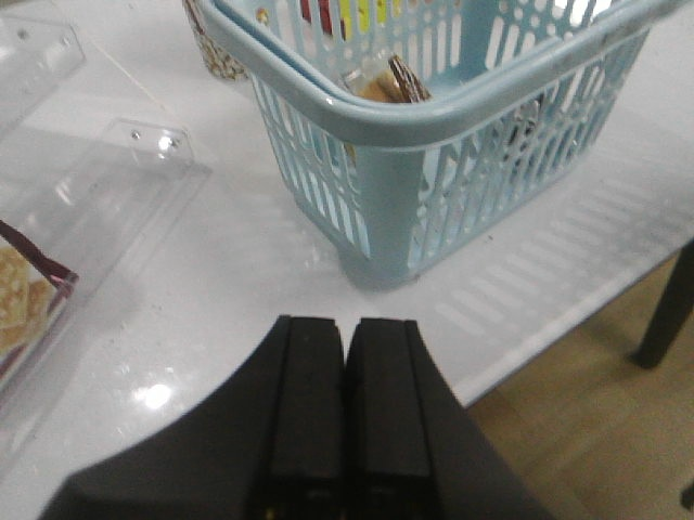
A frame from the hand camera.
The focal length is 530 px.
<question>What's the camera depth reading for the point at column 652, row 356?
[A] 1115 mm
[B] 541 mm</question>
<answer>A</answer>
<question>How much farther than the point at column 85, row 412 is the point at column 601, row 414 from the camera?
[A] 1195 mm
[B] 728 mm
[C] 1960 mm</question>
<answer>B</answer>
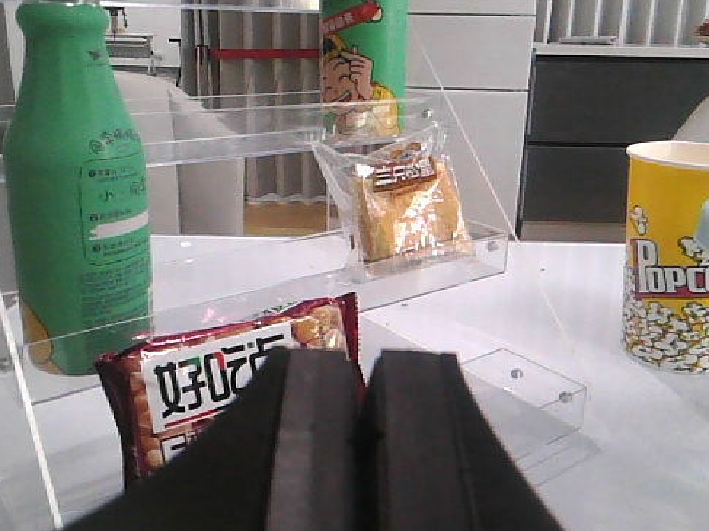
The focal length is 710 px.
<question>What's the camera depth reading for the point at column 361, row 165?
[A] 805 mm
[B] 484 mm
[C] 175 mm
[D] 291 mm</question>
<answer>B</answer>
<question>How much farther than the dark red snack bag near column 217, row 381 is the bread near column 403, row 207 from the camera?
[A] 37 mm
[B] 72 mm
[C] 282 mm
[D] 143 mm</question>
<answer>D</answer>
